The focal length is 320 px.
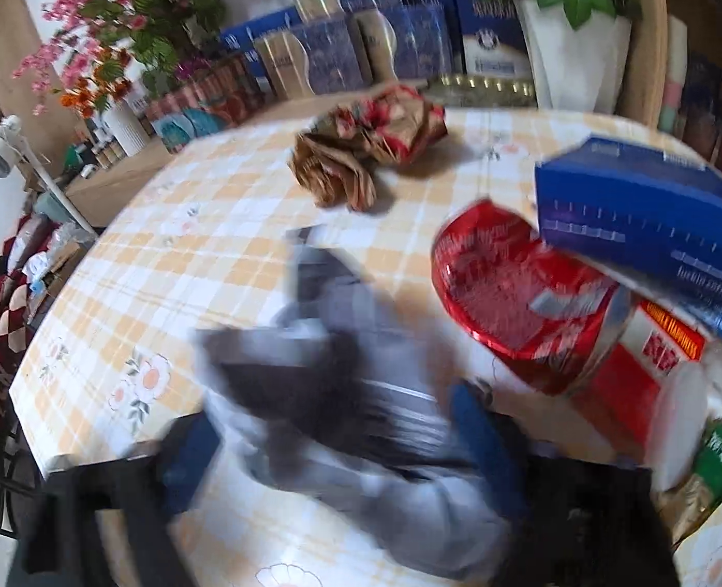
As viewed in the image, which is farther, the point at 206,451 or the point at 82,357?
the point at 82,357

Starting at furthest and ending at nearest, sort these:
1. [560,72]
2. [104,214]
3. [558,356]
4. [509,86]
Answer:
[104,214]
[509,86]
[560,72]
[558,356]

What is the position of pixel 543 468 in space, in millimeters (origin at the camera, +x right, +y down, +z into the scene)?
(45, 42, 60)

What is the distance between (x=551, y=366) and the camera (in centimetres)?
10.4

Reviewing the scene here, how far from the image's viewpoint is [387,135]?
0.237m

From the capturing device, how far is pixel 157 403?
0.583 feet

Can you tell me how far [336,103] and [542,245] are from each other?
513mm

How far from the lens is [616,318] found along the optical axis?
99 millimetres

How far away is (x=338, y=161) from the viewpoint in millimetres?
230

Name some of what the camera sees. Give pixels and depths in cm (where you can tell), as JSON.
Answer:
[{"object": "brown-and-red paper wad", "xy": [370, 142], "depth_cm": 24.0}, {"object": "red foil bag", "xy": [510, 292], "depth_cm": 13.4}, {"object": "crumpled grey wrapper", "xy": [344, 385]}, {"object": "blue box", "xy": [644, 214]}]

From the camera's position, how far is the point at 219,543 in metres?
0.118

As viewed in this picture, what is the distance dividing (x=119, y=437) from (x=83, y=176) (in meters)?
1.482

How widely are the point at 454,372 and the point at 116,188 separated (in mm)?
1123

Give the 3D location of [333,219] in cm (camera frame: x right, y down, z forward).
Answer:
(-2.2, -6.0, 25.1)

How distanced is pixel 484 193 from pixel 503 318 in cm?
15.0

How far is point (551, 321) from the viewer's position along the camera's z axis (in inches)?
4.61

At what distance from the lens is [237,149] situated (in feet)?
1.317

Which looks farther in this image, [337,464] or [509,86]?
[509,86]
